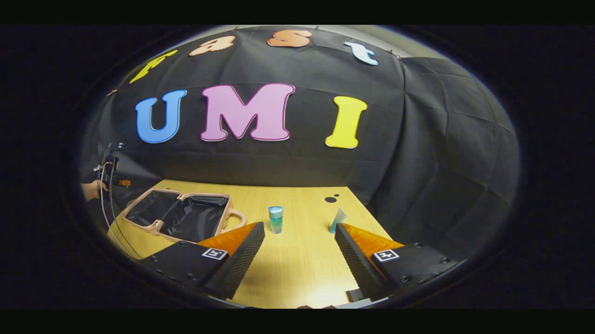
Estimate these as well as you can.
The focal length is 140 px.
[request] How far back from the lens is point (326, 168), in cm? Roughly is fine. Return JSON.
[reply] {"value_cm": 65}
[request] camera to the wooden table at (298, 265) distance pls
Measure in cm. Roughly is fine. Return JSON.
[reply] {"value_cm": 31}
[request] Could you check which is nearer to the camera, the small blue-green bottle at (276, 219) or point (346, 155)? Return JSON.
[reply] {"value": "small blue-green bottle at (276, 219)"}
